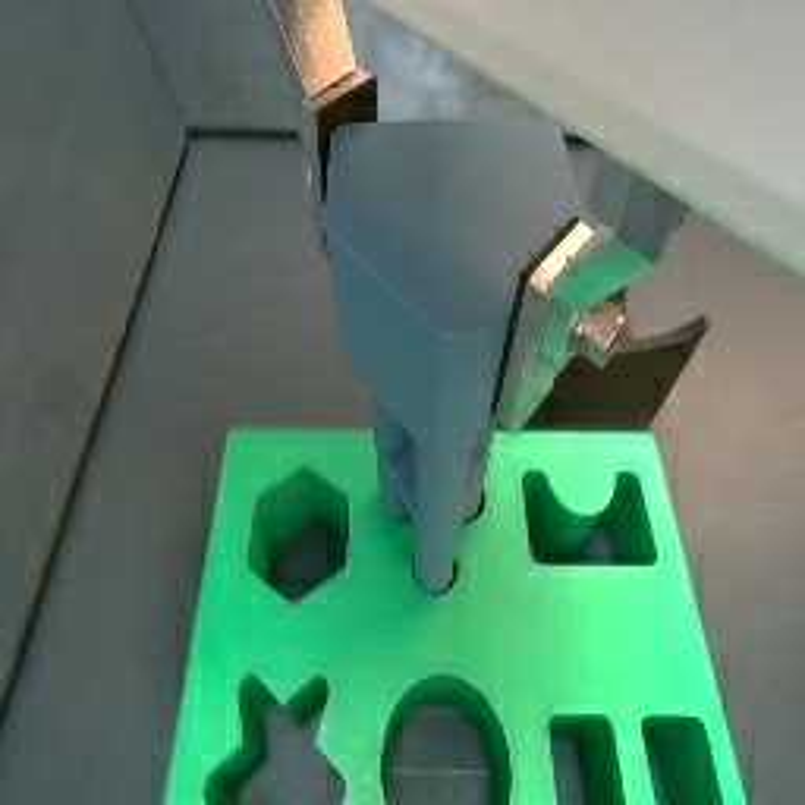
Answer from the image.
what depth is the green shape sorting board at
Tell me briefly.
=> The green shape sorting board sits 22.7cm from the camera.
